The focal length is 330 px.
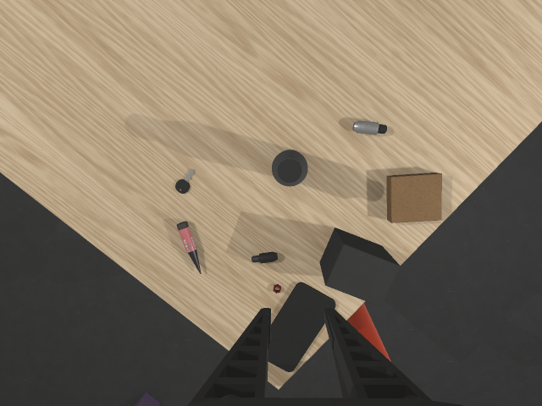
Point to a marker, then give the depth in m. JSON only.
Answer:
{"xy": [189, 243], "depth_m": 0.547}

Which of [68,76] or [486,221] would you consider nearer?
[68,76]

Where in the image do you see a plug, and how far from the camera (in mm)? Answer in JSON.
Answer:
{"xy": [265, 257], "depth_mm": 545}

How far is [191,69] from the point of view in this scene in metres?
0.516

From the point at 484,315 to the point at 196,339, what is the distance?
1382mm

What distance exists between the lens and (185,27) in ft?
1.659

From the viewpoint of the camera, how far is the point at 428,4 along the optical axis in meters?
0.480

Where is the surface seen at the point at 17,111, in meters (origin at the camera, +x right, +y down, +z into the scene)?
(-0.421, -0.153, 0.544)

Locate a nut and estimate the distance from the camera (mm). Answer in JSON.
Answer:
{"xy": [277, 286], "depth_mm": 563}

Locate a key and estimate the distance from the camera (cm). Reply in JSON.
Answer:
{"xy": [184, 183], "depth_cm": 54.5}

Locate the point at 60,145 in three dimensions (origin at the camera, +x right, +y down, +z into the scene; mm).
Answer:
(-353, -97, 550)

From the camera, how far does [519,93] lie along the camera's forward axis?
0.494 metres

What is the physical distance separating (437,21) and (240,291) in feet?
1.729

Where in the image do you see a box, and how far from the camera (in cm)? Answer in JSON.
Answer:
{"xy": [358, 267], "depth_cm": 45.6}

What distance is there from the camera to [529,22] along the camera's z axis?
0.476 m

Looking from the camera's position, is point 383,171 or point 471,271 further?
point 471,271

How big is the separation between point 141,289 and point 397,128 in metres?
1.475

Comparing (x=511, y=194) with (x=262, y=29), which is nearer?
(x=262, y=29)

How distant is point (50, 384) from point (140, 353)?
1.772ft

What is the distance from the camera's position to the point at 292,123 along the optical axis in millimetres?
521

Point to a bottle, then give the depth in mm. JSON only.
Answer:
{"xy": [290, 167], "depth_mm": 402}

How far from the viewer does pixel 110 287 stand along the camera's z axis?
5.291 feet

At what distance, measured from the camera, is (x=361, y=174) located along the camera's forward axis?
528 millimetres
